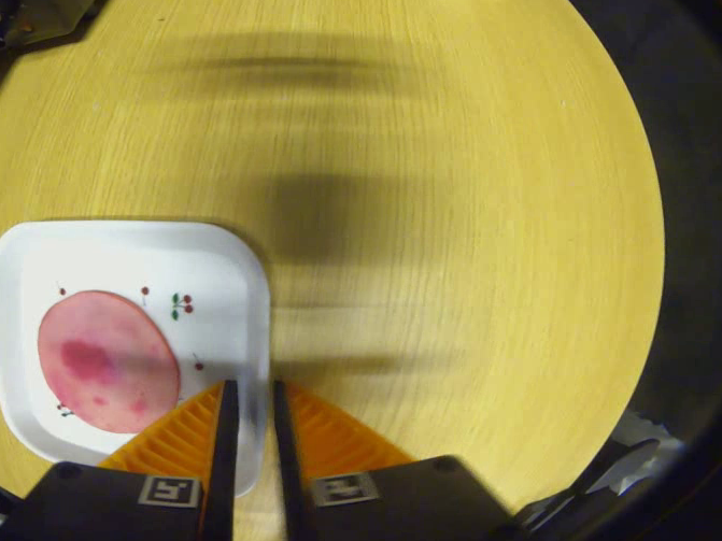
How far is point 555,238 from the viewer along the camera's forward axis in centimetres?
17.2

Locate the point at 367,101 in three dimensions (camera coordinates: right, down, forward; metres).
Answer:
(0.008, -0.093, 0.156)

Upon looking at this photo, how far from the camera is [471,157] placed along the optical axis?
16.4cm

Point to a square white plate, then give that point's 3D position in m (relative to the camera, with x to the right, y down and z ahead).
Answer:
[32, 271], at (-0.166, 0.005, 0.123)

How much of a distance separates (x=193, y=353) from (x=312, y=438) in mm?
75

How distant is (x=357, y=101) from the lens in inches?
6.10

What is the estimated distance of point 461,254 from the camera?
16.4 centimetres

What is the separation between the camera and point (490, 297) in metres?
0.17

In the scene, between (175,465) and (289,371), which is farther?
(289,371)

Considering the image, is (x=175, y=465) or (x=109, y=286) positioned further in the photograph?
(x=109, y=286)

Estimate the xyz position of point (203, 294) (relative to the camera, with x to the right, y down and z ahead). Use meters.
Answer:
(-0.067, 0.013, 0.142)

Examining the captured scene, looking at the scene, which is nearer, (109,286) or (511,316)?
(109,286)

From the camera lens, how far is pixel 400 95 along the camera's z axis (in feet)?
0.52

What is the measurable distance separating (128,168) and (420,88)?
0.519 feet

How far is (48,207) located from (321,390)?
0.605 ft

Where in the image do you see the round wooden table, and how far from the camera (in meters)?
[420,197], 0.160 meters

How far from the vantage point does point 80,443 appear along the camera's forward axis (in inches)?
4.97

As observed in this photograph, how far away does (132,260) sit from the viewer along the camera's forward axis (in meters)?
0.14

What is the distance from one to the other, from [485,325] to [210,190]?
15.2 centimetres
